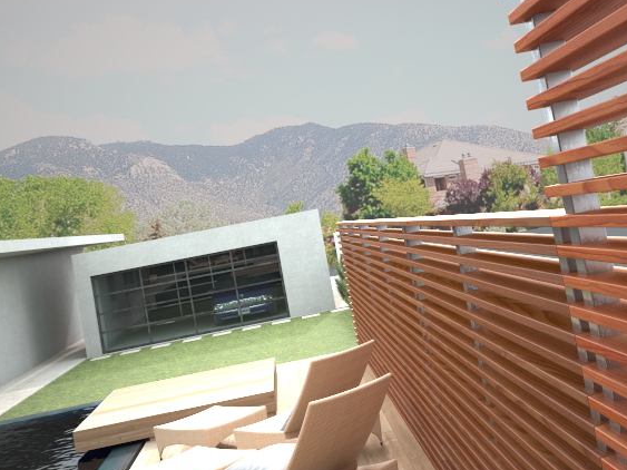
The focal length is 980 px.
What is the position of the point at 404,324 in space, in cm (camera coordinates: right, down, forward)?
(68, 65, 740)

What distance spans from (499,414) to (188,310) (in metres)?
23.6

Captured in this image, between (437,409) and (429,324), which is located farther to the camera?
(437,409)

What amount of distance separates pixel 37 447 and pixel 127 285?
54.0ft

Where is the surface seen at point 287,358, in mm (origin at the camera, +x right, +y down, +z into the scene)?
(-472, 2288, 19124)

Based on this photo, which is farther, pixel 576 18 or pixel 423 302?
pixel 423 302

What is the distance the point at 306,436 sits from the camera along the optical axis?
597 cm

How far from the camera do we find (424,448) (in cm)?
762

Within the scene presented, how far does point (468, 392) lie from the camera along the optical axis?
195 inches

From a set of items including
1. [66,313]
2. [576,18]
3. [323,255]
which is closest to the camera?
[576,18]

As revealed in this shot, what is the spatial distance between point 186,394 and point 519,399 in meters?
7.68

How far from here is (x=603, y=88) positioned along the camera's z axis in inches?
98.6

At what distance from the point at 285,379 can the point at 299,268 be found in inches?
596

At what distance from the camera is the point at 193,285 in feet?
90.5

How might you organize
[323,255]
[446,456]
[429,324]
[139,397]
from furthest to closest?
[323,255], [139,397], [446,456], [429,324]

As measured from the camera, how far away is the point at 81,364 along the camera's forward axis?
85.1 feet

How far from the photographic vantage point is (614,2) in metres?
2.22

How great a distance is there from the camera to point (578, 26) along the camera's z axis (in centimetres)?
249

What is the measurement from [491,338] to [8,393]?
64.9 ft

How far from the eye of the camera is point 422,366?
6.99 metres

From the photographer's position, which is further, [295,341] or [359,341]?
[295,341]

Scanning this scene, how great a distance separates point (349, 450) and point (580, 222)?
13.6 ft

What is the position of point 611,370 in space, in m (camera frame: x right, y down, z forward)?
(0.81, 0.36, 2.70)
